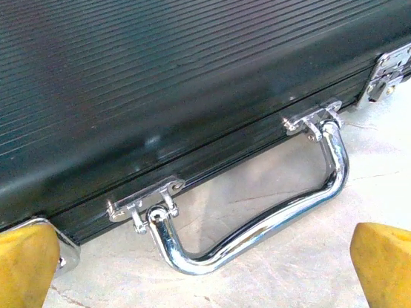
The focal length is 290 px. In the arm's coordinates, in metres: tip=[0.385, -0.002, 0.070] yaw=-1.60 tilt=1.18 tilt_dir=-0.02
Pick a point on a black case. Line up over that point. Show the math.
Black case: at (154, 63)
Where the gripper would land: (206, 284)
Error right in the picture ≈ -0.021 m
Error up in the picture ≈ 0.074 m
Picture right, in the arm's axes = (cos(yaw), sin(yaw)) = (cos(-1.60), sin(-1.60)) = (-0.029, -1.000)
Picture up, in the arm's axes = (-sin(yaw), cos(yaw)) = (1.000, -0.029)
Move = error right × picture right + error up × picture up = -0.021 × (-0.029, -1.000) + 0.074 × (1.000, -0.029) = (0.075, 0.019) m
Target = tip + move = (0.385, -0.002) + (0.075, 0.019) = (0.460, 0.017) m
Distance to move = √(0.075² + 0.019²) = 0.077 m
Lined up already (within 0.02 m)? 0.077 ≥ 0.02, so no
